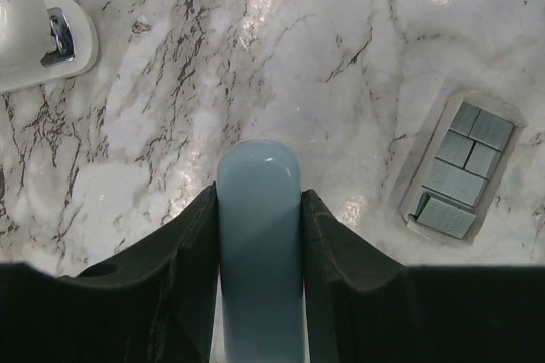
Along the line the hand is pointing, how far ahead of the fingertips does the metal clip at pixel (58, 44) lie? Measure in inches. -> 1.7 inches ahead.
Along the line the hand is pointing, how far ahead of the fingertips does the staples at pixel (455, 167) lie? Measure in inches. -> 0.6 inches ahead.
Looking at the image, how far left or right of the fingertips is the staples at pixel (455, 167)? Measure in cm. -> 7.9 centimeters to the right, more or less.
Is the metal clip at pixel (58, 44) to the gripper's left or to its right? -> Left!
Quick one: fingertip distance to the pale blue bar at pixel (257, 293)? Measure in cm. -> Around 3.6 centimeters to the pale blue bar at pixel (257, 293).
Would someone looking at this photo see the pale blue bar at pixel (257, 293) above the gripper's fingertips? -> No.
